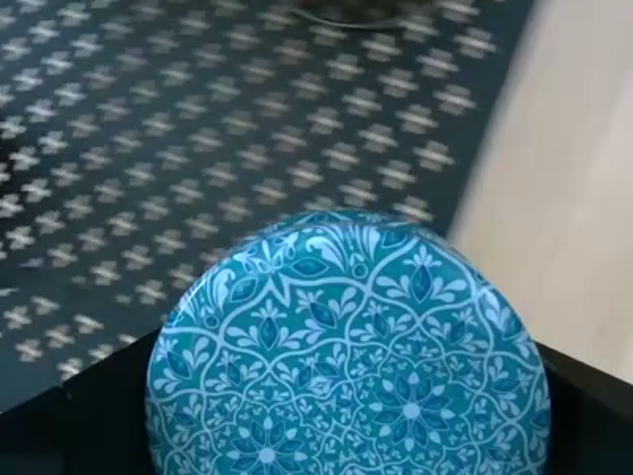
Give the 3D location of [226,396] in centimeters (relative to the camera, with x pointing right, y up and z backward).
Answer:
(-1.3, -2.3, -7.2)

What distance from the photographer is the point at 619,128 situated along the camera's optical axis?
0.266 meters

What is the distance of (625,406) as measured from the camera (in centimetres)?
7.2

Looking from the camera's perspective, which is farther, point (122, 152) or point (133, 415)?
point (122, 152)

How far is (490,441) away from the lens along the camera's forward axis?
73mm

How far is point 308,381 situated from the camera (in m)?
0.072

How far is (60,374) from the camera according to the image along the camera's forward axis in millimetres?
151

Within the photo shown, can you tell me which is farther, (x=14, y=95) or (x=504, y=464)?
(x=14, y=95)

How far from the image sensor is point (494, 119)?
0.141 meters

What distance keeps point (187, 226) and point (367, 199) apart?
0.053 metres

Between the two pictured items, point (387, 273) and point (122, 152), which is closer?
point (387, 273)

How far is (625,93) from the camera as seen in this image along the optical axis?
26.7 centimetres

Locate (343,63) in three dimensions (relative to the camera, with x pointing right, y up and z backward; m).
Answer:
(0.007, 0.049, -0.146)

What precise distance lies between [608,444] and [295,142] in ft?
0.340

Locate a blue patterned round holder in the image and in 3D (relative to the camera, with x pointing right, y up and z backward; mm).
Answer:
(348, 382), at (4, -21, -72)

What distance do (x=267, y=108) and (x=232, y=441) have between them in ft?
0.330

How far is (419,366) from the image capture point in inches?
2.82

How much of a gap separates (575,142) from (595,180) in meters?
0.022
